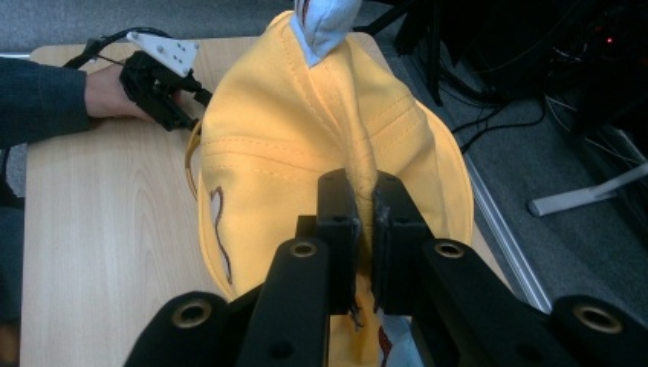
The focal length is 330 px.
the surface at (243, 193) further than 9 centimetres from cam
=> Yes
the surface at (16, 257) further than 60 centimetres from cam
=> No
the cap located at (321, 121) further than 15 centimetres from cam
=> No
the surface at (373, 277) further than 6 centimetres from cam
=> Yes
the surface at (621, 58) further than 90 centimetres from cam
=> Yes
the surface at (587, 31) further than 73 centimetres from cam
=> Yes
